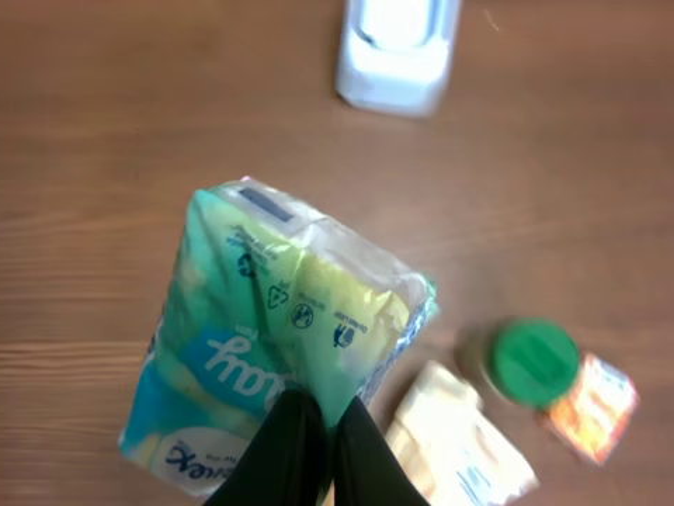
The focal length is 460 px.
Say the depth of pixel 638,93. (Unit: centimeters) 50.9 cm.
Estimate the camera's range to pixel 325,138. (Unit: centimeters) 46.6 cm.
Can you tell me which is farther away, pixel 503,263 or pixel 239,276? Pixel 503,263.
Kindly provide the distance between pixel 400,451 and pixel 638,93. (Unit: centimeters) 45.9 cm.
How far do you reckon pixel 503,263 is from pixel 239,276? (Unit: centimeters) 40.1 cm.
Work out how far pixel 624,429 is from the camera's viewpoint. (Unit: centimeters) 43.1 cm.
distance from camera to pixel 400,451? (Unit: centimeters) 36.5 cm.
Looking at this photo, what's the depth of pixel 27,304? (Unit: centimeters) 40.6 cm.
